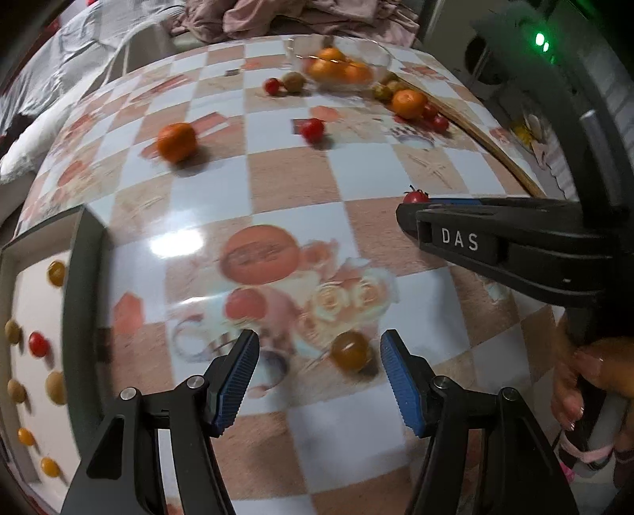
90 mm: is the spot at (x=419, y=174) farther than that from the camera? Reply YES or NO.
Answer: YES
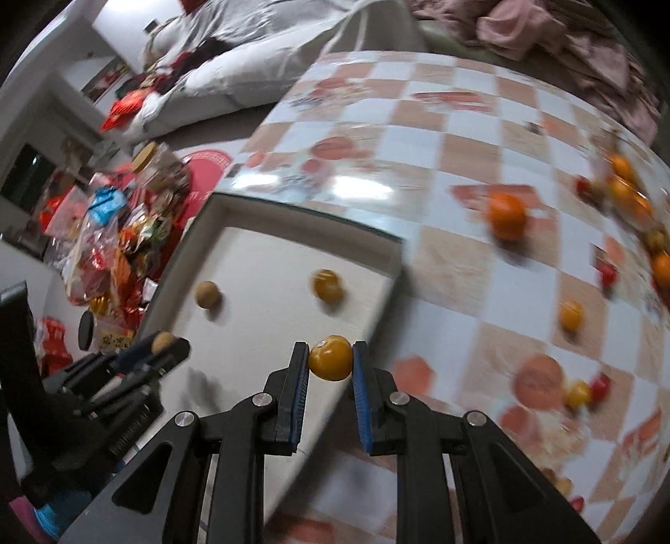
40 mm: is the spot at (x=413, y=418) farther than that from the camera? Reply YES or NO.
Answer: YES
